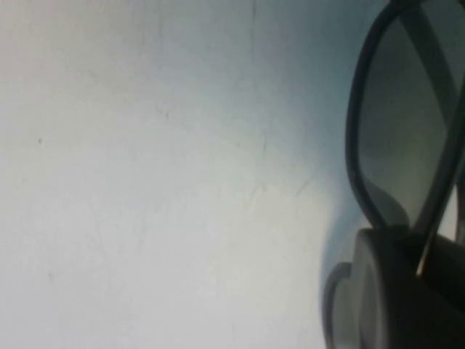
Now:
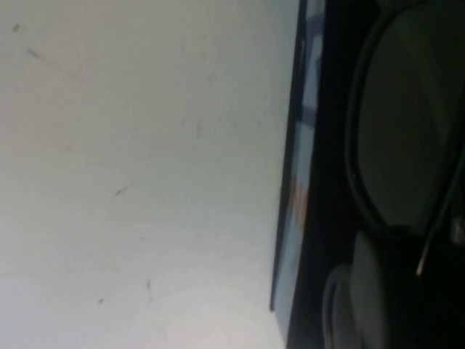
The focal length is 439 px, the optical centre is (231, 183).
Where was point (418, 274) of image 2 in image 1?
on the gripper
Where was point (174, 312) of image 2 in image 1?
out of view
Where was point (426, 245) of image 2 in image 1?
on the gripper
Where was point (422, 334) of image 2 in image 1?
on the gripper
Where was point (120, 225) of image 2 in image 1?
out of view
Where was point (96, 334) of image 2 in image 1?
out of view
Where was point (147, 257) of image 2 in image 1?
out of view
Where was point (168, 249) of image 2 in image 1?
out of view
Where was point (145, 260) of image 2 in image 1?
out of view
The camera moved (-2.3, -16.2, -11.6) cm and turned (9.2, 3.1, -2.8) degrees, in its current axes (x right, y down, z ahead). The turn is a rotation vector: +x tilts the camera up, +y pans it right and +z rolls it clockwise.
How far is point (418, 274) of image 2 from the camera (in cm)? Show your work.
Same point in image 1: it moves with the camera, so can't triangulate
Estimated depth ≈ 9.1 cm
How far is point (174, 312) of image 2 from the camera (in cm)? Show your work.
Same point in image 1: out of view, so can't triangulate
Estimated depth ≈ 21.5 cm
